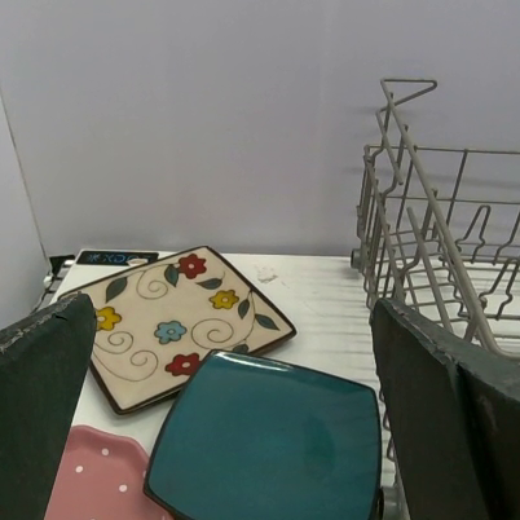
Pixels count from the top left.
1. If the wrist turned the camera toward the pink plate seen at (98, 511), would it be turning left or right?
left
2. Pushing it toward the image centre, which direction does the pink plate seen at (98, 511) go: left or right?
right
